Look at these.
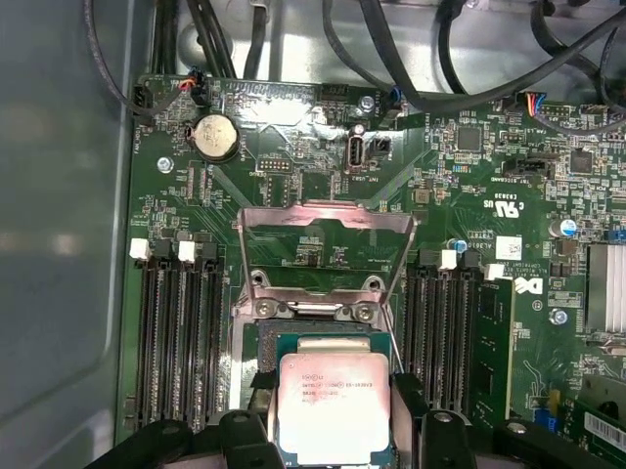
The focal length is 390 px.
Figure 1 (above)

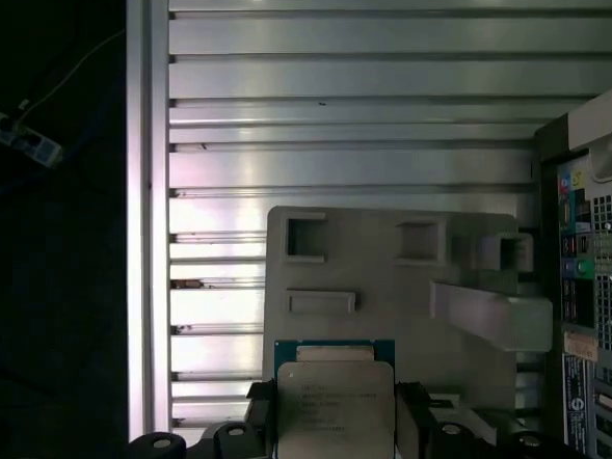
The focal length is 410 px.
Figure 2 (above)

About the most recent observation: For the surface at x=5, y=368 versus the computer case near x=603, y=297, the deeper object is the surface at x=5, y=368.
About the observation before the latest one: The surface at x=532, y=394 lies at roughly 7 in from the camera.
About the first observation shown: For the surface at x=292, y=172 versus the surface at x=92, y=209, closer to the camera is the surface at x=92, y=209.
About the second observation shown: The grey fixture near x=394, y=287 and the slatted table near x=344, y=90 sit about 7 in from each other.
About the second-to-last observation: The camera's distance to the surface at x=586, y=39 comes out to 7 in.
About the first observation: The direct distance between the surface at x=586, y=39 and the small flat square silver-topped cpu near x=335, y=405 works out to 8 in.
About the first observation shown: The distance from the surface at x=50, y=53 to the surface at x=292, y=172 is 4 in.
